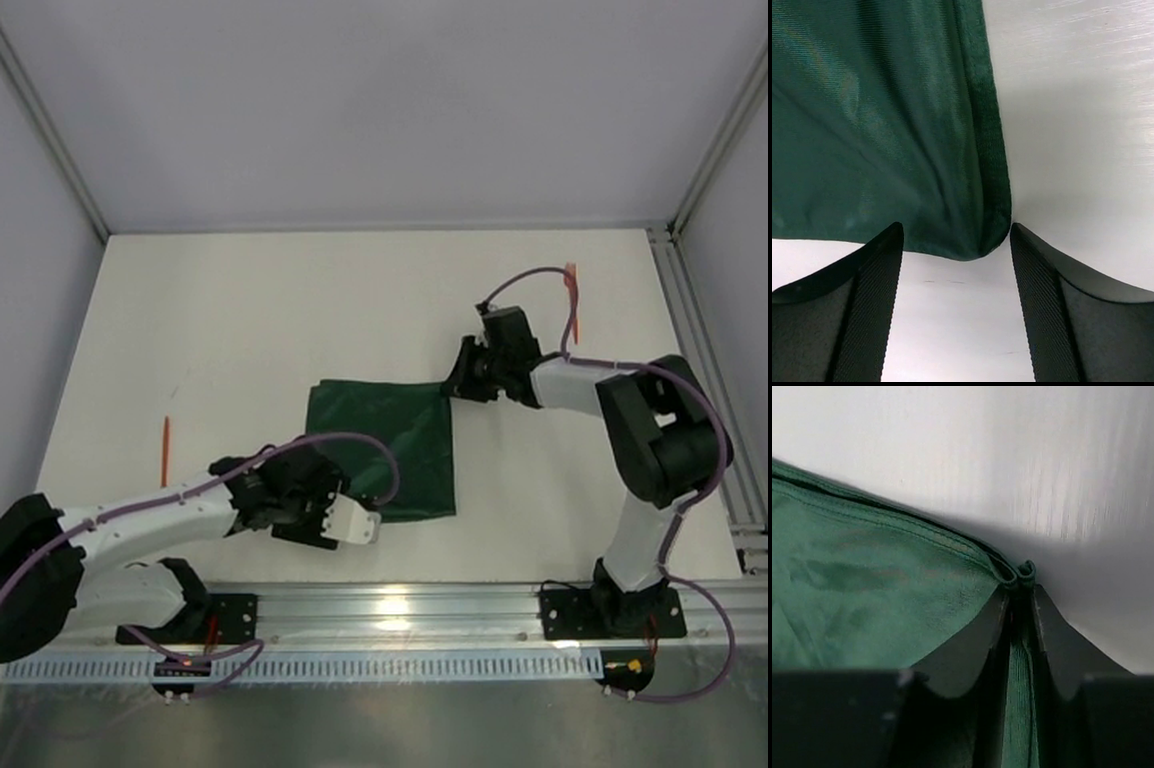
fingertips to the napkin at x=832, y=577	101mm.
